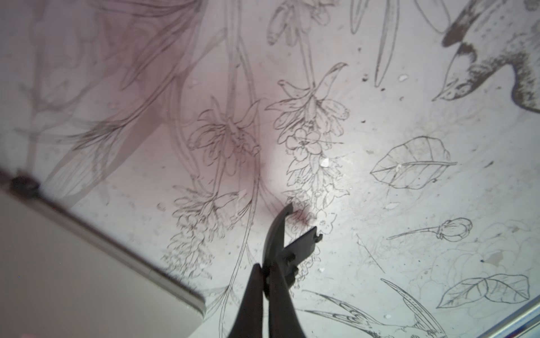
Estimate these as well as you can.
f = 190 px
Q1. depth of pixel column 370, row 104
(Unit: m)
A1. I'd say 0.110 m.

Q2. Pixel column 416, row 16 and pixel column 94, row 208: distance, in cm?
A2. Close to 23.7 cm.

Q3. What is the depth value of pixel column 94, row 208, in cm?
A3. That's 14.6 cm.

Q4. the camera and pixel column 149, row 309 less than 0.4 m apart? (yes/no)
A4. Yes.

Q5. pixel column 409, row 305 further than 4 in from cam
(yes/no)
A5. Yes.

